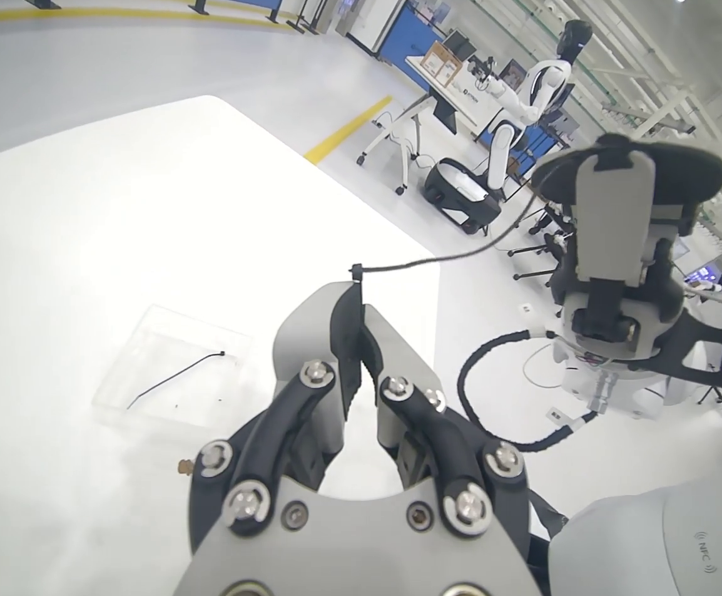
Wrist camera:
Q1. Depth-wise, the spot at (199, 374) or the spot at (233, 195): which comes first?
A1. spot at (199, 374)

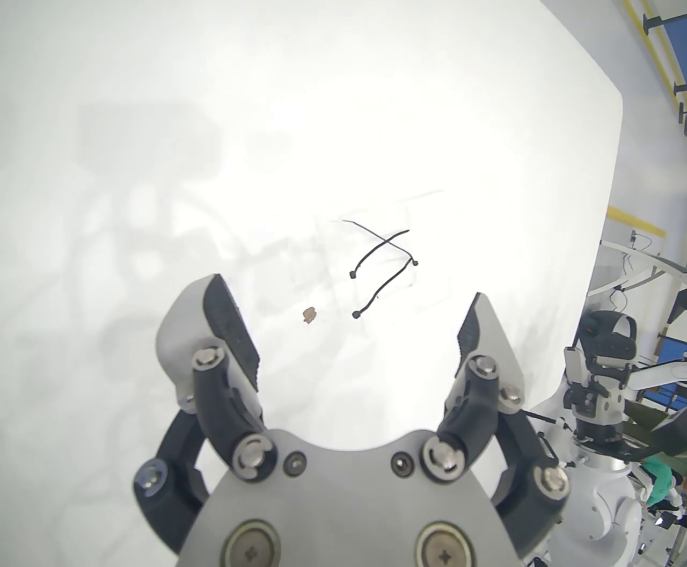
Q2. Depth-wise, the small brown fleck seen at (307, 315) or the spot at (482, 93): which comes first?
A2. small brown fleck seen at (307, 315)

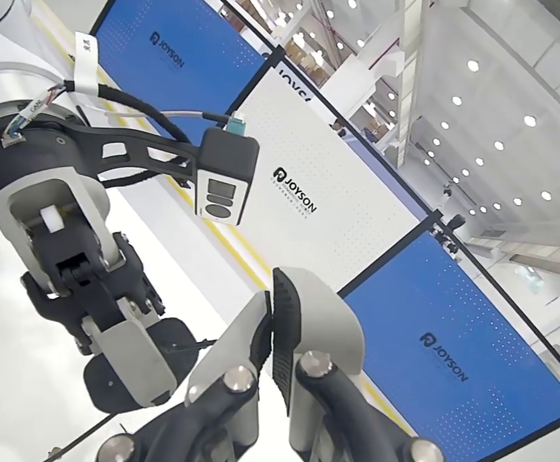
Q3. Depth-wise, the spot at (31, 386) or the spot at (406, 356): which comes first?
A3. spot at (31, 386)

